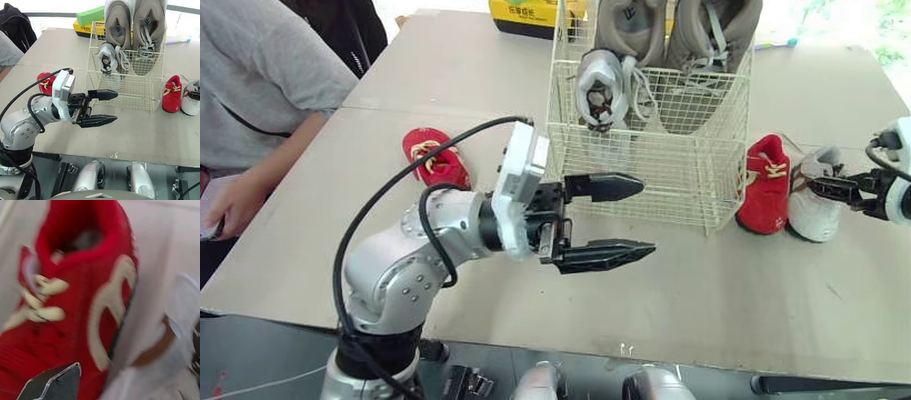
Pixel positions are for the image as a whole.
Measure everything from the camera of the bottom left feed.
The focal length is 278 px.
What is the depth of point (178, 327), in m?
0.136
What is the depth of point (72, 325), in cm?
13.4
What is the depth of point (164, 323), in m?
0.142
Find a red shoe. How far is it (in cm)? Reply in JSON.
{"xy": [58, 353], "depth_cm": 13.6}
